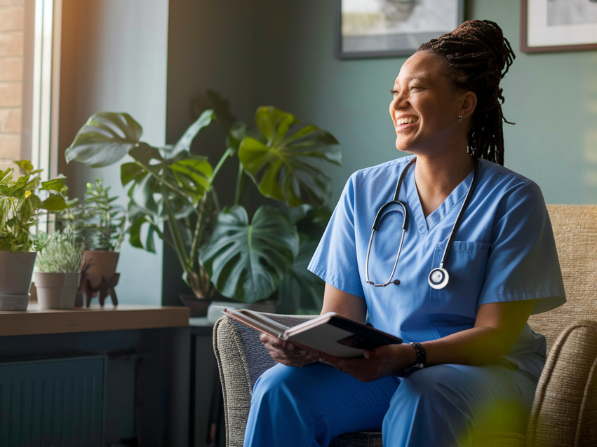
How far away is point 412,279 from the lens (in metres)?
1.41

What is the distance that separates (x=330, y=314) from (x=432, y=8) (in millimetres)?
1637

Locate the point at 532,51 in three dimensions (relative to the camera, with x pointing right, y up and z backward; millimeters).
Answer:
(730, 537, -2326)

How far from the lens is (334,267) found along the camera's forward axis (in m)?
1.55

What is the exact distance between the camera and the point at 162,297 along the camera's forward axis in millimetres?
2368

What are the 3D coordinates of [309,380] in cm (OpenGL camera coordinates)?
(2, -27, -130)

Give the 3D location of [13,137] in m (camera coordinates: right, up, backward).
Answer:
(-0.87, 0.26, -2.37)

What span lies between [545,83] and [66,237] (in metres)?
1.49

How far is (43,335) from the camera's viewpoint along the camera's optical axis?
6.81 ft

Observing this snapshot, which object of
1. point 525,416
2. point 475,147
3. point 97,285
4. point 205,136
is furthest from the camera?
point 205,136

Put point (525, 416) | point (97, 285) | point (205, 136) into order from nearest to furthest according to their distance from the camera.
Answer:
point (525, 416) < point (97, 285) < point (205, 136)

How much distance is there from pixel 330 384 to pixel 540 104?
4.56 feet

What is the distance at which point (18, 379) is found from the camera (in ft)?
6.41

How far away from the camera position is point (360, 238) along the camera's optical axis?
1.54 m

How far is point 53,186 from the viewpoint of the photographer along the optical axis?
77.1 inches

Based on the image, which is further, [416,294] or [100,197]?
[100,197]

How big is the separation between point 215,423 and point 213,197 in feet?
2.31

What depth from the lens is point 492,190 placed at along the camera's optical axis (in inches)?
57.0

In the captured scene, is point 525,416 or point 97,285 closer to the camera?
point 525,416

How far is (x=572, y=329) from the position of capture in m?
1.18

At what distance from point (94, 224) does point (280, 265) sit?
0.54 meters

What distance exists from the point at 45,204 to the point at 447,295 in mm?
1077
